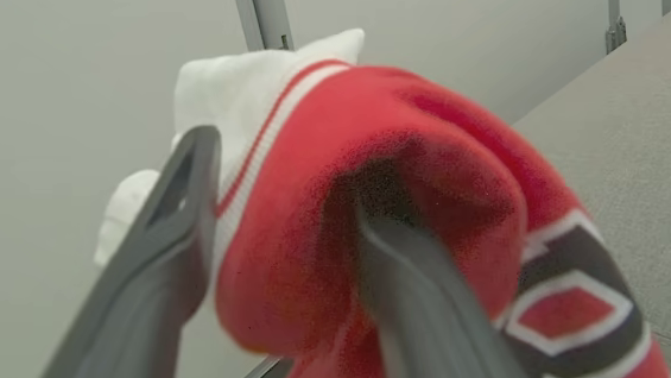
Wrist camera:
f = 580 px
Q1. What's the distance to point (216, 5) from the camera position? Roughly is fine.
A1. 27 inches

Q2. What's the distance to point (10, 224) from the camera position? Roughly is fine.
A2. 22 inches

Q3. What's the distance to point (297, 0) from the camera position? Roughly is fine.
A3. 30 inches

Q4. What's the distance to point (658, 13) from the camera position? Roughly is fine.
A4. 56 inches

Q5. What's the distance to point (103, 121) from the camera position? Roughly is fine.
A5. 24 inches

